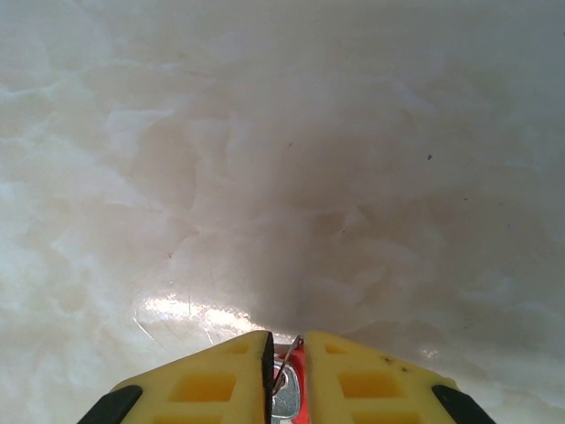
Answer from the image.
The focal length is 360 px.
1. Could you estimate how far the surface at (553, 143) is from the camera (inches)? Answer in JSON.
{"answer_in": 3.3}
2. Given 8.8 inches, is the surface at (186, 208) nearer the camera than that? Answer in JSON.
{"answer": true}
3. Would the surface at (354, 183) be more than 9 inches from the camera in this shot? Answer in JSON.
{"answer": false}
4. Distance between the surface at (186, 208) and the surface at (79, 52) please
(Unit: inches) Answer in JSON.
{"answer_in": 2.2}
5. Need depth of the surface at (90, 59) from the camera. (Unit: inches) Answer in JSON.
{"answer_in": 4.1}
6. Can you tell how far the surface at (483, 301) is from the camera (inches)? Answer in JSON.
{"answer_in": 3.7}
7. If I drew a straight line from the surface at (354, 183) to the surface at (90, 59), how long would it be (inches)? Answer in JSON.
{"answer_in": 3.3}
